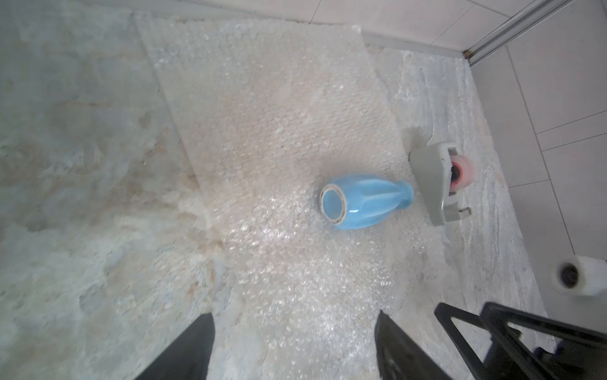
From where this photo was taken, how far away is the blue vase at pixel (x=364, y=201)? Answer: 22.9 cm or so.
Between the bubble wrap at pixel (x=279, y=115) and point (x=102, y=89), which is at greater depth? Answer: It would be the bubble wrap at pixel (x=279, y=115).
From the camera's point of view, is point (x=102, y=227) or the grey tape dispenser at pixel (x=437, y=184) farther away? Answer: The grey tape dispenser at pixel (x=437, y=184) sits farther back.
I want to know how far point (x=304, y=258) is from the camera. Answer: Roughly 23.7 cm.
